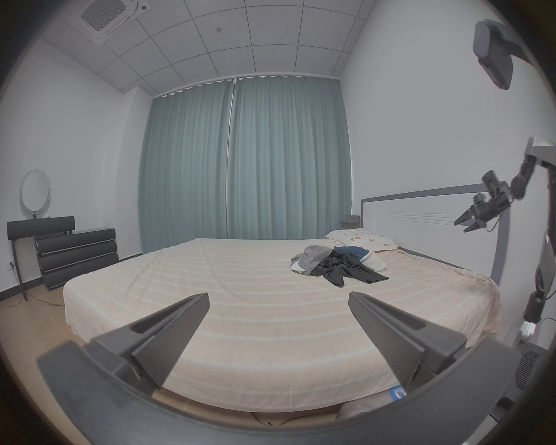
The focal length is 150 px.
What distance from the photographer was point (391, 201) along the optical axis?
3.544ft

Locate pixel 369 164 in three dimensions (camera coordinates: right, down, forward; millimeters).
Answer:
(1014, -633, 1423)

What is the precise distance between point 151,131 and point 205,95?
110.5cm

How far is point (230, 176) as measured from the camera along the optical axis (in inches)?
74.39

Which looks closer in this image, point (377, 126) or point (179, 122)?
point (377, 126)

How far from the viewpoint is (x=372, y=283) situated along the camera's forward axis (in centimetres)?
55.6

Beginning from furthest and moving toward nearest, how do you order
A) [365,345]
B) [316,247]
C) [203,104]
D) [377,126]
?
1. [203,104]
2. [377,126]
3. [316,247]
4. [365,345]

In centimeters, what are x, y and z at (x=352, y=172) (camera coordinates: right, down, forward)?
(103.1, -67.5, 186.5)

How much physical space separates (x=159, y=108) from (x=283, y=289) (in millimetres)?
3312

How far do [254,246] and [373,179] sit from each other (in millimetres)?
1387

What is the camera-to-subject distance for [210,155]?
186.7 centimetres

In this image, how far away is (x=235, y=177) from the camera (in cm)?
189.0

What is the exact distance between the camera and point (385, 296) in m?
0.441

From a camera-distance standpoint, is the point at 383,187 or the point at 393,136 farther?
the point at 383,187

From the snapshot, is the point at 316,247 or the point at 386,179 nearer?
the point at 316,247

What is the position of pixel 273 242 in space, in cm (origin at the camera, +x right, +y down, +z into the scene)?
(-4.0, 20.6, 150.6)

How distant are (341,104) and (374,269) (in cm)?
237.7

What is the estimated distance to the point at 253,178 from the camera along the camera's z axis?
1.892 meters

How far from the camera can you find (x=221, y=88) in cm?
178.9

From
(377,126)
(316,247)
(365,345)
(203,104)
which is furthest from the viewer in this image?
(203,104)

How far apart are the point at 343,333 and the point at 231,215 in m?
1.828

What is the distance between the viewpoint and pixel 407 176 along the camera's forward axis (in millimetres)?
881

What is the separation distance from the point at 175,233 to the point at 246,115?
6.529 ft
